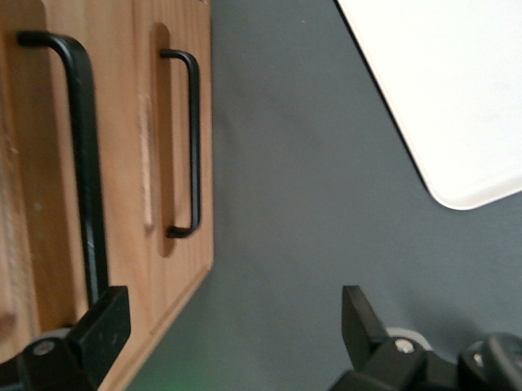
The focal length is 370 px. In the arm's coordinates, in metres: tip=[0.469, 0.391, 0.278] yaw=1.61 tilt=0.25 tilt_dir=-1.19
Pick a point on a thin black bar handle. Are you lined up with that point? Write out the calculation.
Thin black bar handle: pixel (174, 232)
Going straight down, the gripper lands at: (306, 158)
Error right in the image ≈ -0.107 m
Error up in the image ≈ -0.047 m
Image right, in the arm's axes = (cos(yaw), sin(yaw)) = (cos(1.61), sin(1.61)) = (-0.039, 0.999)
Image up, in the arm's axes = (-sin(yaw), cos(yaw)) = (-0.999, -0.039)
Move = error right × image right + error up × image up = -0.107 × (-0.039, 0.999) + (-0.047) × (-0.999, -0.039) = (0.051, -0.105) m
Target = tip + move = (0.469, 0.391) + (0.051, -0.105) = (0.520, 0.286) m
Length of the move = √(0.051² + (-0.105)²) = 0.117 m
Lined up (within 0.02 m)? 0.117 ≥ 0.02, so no
